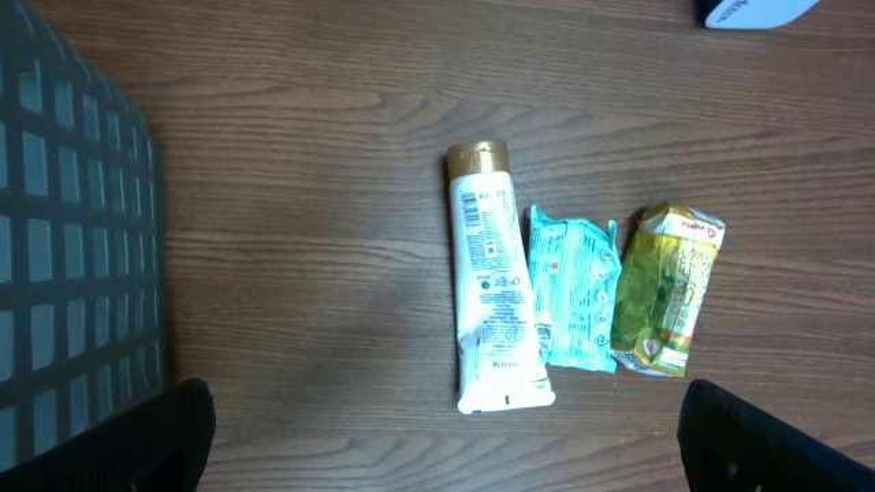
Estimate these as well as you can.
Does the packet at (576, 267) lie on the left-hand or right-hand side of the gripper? To grasp the packet at (576, 267), the jaws have to slide right.
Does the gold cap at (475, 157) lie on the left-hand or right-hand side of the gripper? To grasp the gold cap at (475, 157), the jaws have to slide right.
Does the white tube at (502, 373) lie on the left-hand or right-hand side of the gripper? To grasp the white tube at (502, 373), the jaws have to slide right.
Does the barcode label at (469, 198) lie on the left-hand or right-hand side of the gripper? To grasp the barcode label at (469, 198), the jaws have to slide right.
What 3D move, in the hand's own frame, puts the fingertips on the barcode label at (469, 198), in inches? The fingertips will meet the barcode label at (469, 198) after a gripper-frame move of 0.9 in to the right, 1.6 in down and 9.6 in forward.
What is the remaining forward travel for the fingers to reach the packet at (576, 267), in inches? Looking down the gripper's axis, the fingertips are behind the packet at (576, 267) by 9.7 in.
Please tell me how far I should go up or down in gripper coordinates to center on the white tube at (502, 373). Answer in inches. The up/down move of the end effector in its own frame that lines it up with the white tube at (502, 373) is 6.5 in down.
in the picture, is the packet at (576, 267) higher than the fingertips Yes.
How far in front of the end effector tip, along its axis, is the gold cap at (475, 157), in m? Counting only the direction the gripper points, the gold cap at (475, 157) is ahead of the jaw tips by 0.256 m.
